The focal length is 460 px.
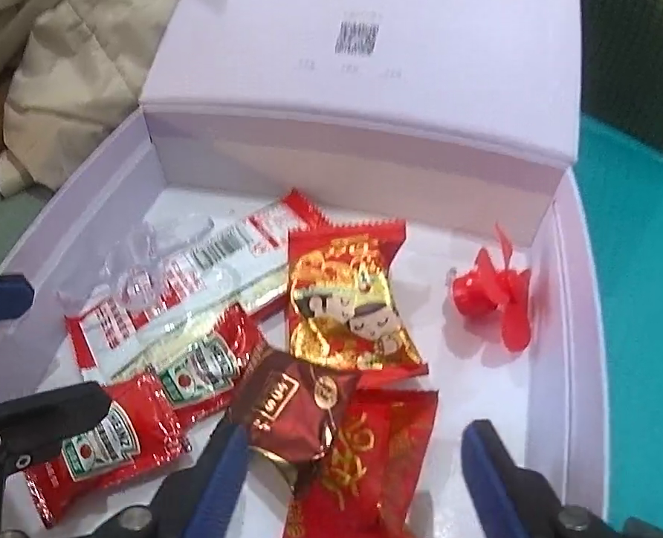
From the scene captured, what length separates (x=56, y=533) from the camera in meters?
0.138

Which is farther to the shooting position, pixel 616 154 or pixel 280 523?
pixel 616 154

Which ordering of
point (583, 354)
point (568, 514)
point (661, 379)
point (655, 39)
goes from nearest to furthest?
point (568, 514) → point (583, 354) → point (661, 379) → point (655, 39)

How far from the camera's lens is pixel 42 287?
17.6cm

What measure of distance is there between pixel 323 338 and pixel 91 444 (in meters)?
0.100

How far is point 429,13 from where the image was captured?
7.94 inches

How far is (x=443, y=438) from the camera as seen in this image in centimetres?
16.4

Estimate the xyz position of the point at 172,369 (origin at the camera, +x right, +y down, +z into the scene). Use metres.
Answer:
(-0.064, 0.039, 0.173)

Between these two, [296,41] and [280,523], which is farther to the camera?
[296,41]

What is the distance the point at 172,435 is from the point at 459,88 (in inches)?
7.53

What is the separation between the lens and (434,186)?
0.215m

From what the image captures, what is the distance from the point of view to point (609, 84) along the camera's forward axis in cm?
30.0

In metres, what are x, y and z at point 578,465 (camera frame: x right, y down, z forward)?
(0.074, 0.058, 0.114)

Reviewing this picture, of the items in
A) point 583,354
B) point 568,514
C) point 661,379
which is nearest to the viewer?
point 568,514

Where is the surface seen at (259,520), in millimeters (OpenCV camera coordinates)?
(-27, 90, 146)

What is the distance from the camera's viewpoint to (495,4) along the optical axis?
197mm

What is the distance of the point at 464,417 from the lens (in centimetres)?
16.8

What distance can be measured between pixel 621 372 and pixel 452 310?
3.47 inches

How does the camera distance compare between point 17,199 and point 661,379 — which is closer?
point 661,379

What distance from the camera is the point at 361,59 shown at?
0.204 m

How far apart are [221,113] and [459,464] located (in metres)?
0.193

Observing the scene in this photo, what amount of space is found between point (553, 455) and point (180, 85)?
239mm

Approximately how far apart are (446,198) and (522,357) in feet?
0.277
